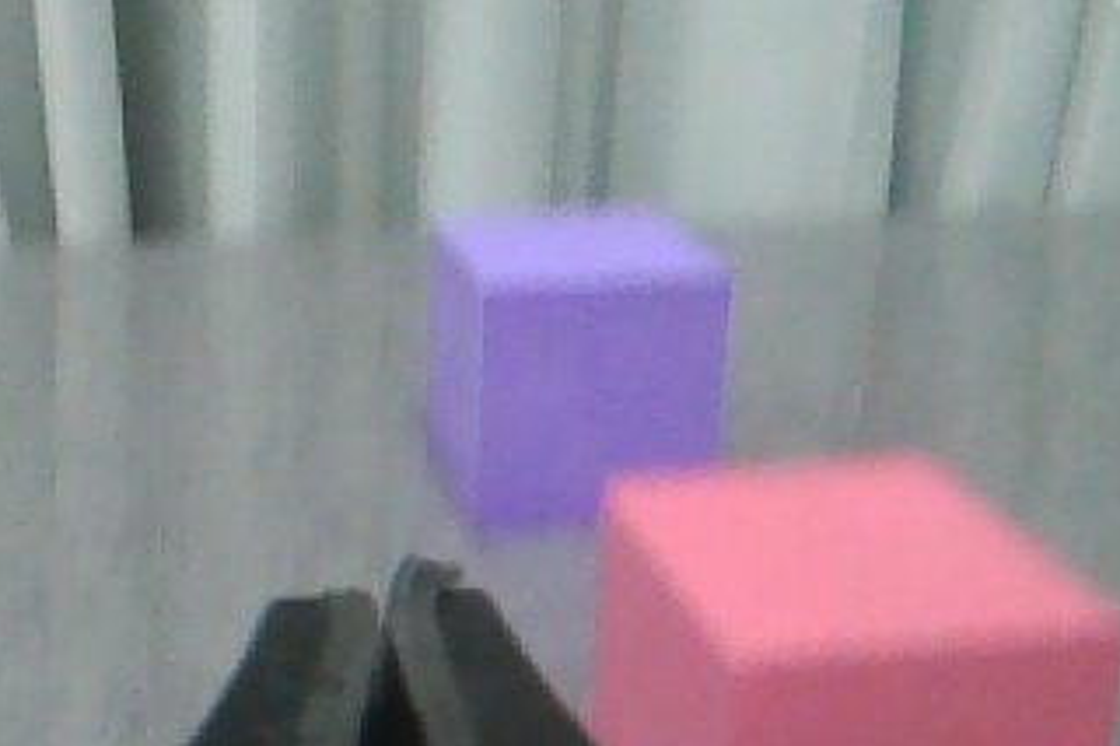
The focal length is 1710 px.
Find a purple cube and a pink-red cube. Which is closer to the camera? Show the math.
Purple cube: at (575, 323), depth: about 40.1 cm
Pink-red cube: at (855, 684), depth: about 24.1 cm
Depths: 24.1 < 40.1
Closer to the camera: pink-red cube
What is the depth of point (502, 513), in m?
0.410
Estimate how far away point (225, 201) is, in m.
0.681
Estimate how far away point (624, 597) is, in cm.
28.0
